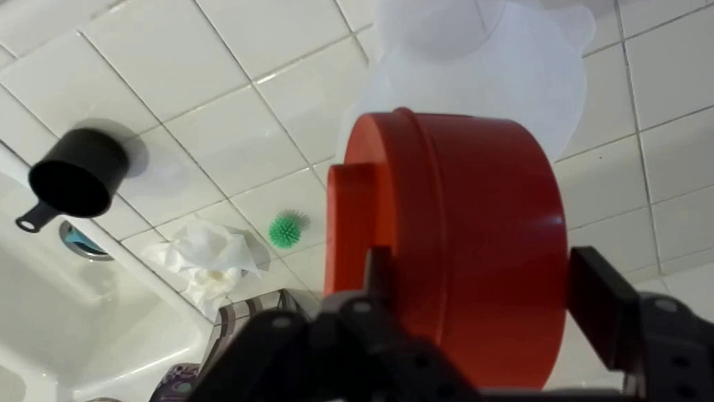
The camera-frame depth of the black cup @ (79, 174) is 22.1 inches.
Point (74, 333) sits 39.2 inches from the camera.
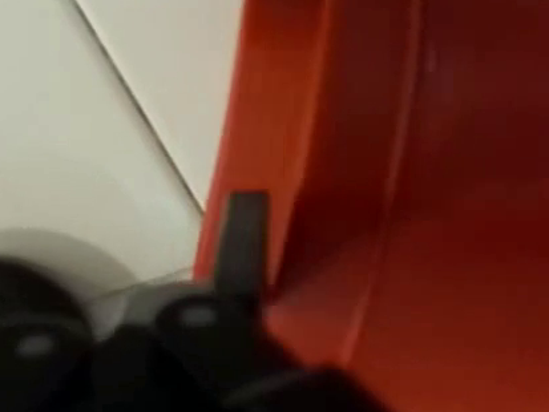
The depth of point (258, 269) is 5.3 inches.
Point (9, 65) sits 11.5 inches from the camera.
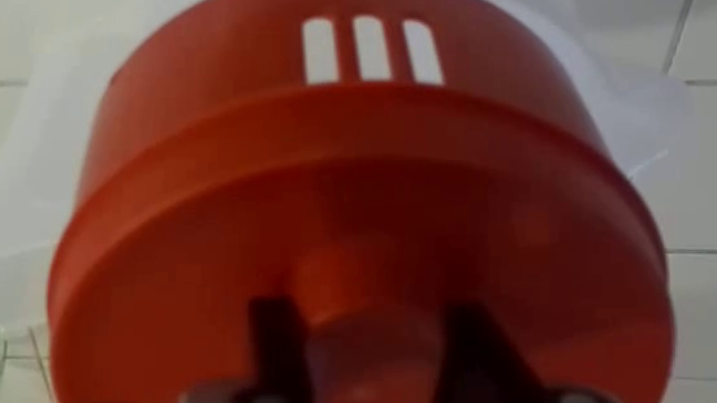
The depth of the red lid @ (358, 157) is 5.8 inches.
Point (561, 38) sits 8.3 inches from the camera.
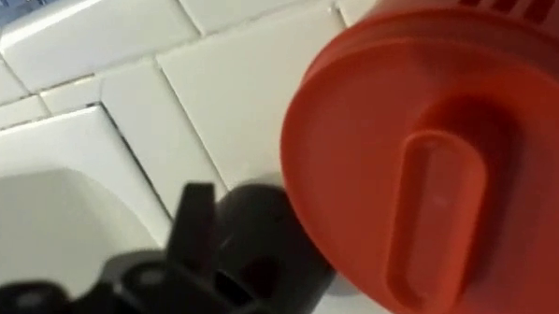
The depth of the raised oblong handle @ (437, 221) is 8.3 inches.
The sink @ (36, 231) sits 30.0 inches from the camera.
